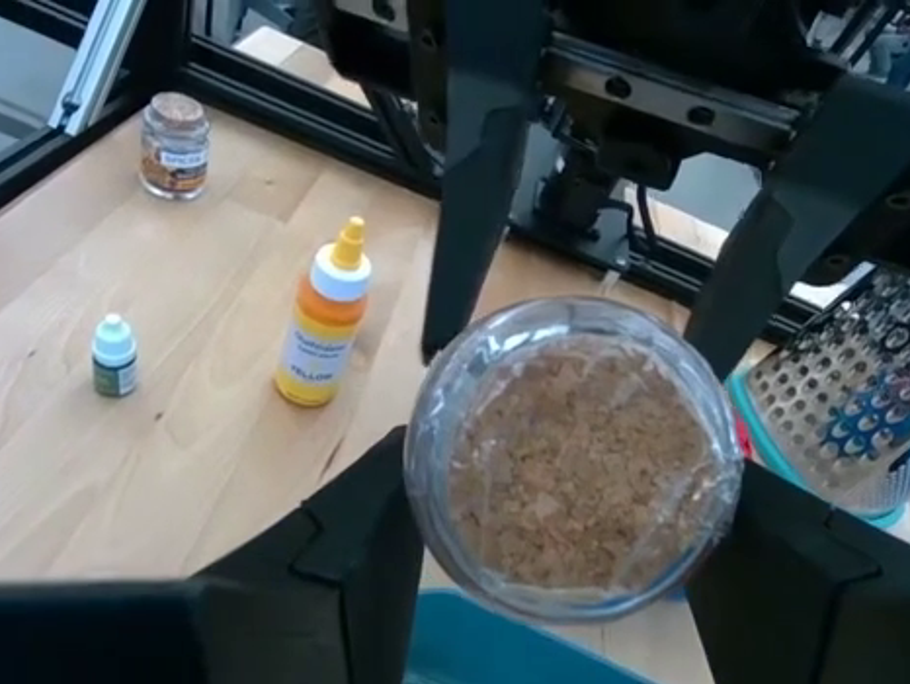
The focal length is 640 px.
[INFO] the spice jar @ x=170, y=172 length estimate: 6.6 centimetres.
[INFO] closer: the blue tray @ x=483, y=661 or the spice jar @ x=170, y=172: The blue tray.
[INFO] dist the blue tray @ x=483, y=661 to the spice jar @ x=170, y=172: 35.6 centimetres.
